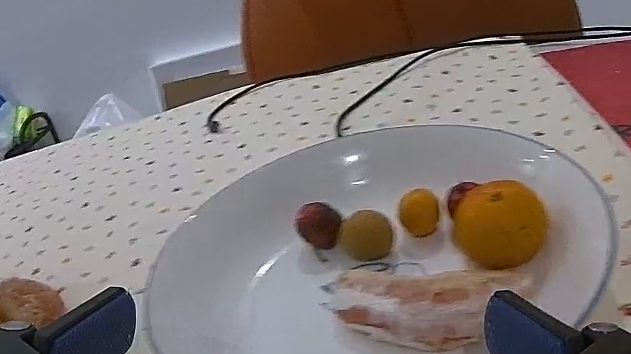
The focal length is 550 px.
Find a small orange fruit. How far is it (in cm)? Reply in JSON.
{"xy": [418, 212], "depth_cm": 27.3}
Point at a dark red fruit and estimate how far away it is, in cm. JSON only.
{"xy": [319, 225], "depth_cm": 28.1}
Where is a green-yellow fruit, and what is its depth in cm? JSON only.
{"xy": [367, 236], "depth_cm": 26.7}
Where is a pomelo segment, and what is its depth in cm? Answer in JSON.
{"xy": [417, 305], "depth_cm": 20.7}
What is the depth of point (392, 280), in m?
0.23
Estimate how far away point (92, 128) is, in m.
1.73
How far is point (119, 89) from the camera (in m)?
1.89
